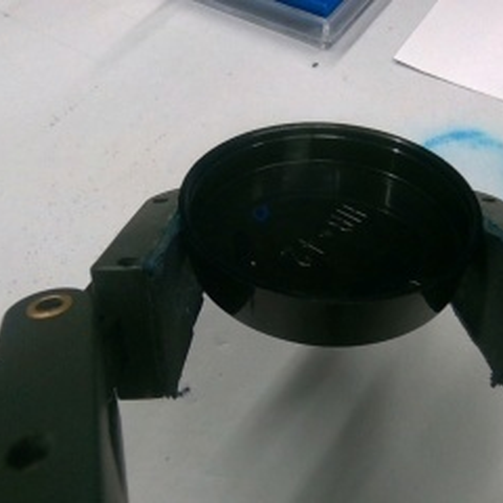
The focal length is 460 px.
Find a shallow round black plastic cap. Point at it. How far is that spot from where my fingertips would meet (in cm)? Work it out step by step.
Where the fingertips would meet: pixel (317, 232), depth: about 10.8 cm
Shallow round black plastic cap: pixel (330, 244), depth: about 10.1 cm
Forward = object depth - fingertip depth = 10.1 - 10.8 = -0.7 cm
Right of the fingertips: about 0.2 cm
Down from the fingertips: about 0.3 cm
Distance = sqrt(forward^2 + right^2 + down^2) = sqrt((-0.7)^2 + 0.2^2 + 0.3^2) = 0.8 cm
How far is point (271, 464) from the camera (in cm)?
12.2
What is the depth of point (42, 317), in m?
0.069
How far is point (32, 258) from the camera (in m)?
0.159
